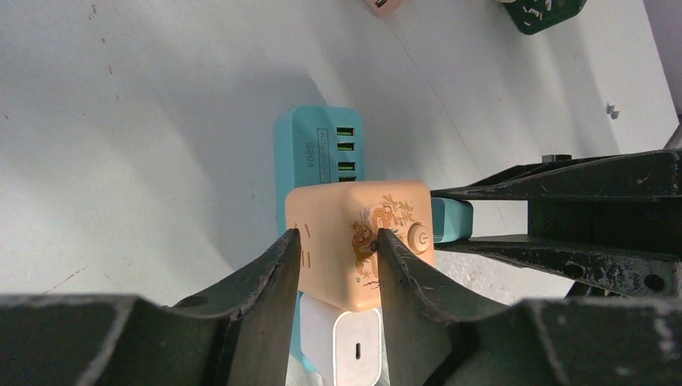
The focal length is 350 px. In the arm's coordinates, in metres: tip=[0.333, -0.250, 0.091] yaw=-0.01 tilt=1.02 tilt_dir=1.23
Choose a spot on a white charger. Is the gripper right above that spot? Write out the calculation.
White charger: at (339, 333)
Going straight down, the gripper lands at: (337, 234)
Error right in the image ≈ 0.006 m
Error up in the image ≈ -0.047 m
Image right, in the arm's axes = (cos(yaw), sin(yaw)) = (cos(-0.01), sin(-0.01)) = (1.000, -0.010)
Image up, in the arm's axes = (-sin(yaw), cos(yaw)) = (0.010, 1.000)
Move = error right × image right + error up × image up = 0.006 × (1.000, -0.010) + (-0.047) × (0.010, 1.000) = (0.006, -0.047) m
Goal = tip + move = (0.333, -0.250) + (0.006, -0.047) = (0.339, -0.297) m
Length of the move = √(0.006² + (-0.047)²) = 0.047 m
Lined up (within 0.02 m)? 0.047 ≥ 0.02, so no
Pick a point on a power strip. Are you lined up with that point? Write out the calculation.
Power strip: at (318, 130)
Going straight down, the gripper lands at: (337, 234)
Error right in the image ≈ 0.014 m, after correcting for the viewing angle (in raw pixels, the point is left of the landing spot)
Error up in the image ≈ 0.057 m
Image right, in the arm's axes = (cos(yaw), sin(yaw)) = (cos(-0.01), sin(-0.01)) = (1.000, -0.010)
Image up, in the arm's axes = (-sin(yaw), cos(yaw)) = (0.010, 1.000)
Move = error right × image right + error up × image up = 0.014 × (1.000, -0.010) + 0.057 × (0.010, 1.000) = (0.015, 0.057) m
Goal = tip + move = (0.333, -0.250) + (0.015, 0.057) = (0.348, -0.193) m
Length of the move = √(0.015² + 0.057²) = 0.059 m
Lined up (within 0.02 m)? 0.059 ≥ 0.02, so no
